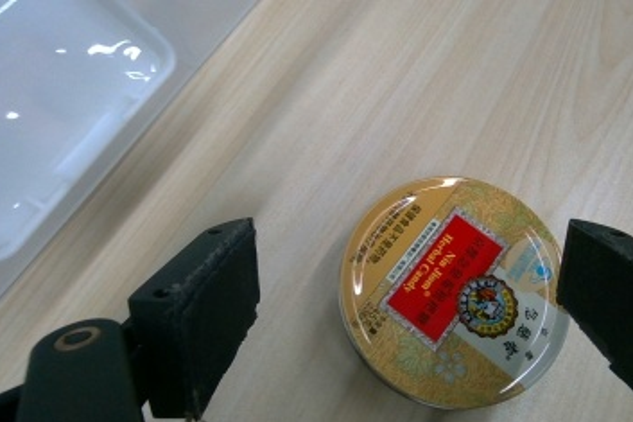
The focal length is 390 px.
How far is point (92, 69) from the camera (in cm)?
10.0
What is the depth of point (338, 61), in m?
0.175
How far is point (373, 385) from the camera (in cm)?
12.9
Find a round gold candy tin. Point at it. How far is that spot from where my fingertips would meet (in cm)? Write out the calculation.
Where the fingertips would meet: pixel (408, 241), depth ≈ 11.4 cm
Round gold candy tin: pixel (454, 318), depth ≈ 11.3 cm
Forward = object depth − fingertip depth = 11.3 − 11.4 = -0.1 cm
Right of the fingertips ≈ 1.4 cm
Down from the fingertips ≈ 2.3 cm
Straight-line distance = √(forward² + right² + down²) = √((-0.1)² + 1.4² + 2.3²) = 2.7 cm
